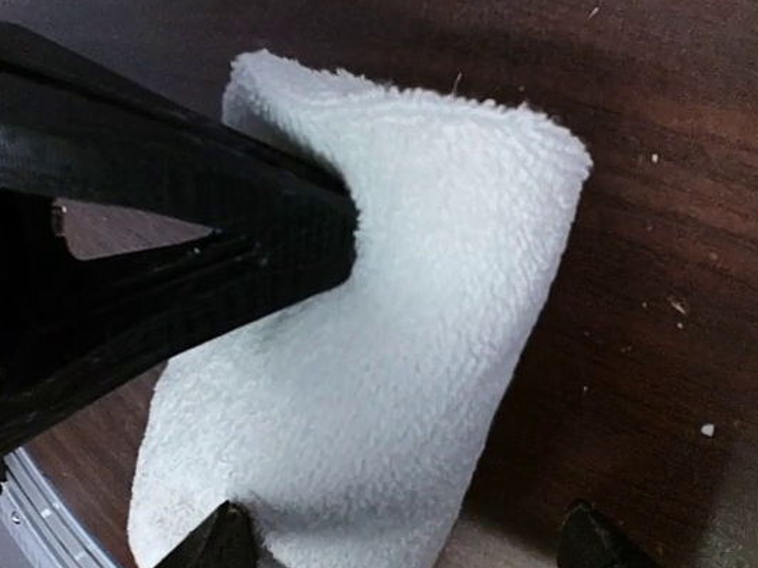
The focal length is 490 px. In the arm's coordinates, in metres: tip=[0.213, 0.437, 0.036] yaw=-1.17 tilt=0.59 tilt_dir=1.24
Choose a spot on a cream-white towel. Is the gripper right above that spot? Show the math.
Cream-white towel: at (335, 416)
Going straight down, the gripper lands at: (403, 531)
Gap right in the picture ≈ -0.006 m
Gap up in the picture ≈ 0.030 m
Picture right, in the arm's axes = (cos(yaw), sin(yaw)) = (cos(-1.17), sin(-1.17)) = (0.390, -0.921)
Picture up, in the arm's axes = (-sin(yaw), cos(yaw)) = (0.921, 0.390)
Move = gap right · picture right + gap up · picture up = -0.006 · (0.390, -0.921) + 0.030 · (0.921, 0.390) = (0.025, 0.017) m
New position = tip + move = (0.213, 0.437) + (0.025, 0.017) = (0.238, 0.454) m
Length of the move = √(0.025² + 0.017²) = 0.030 m
Lined up (within 0.02 m)? 0.030 ≥ 0.02, so no
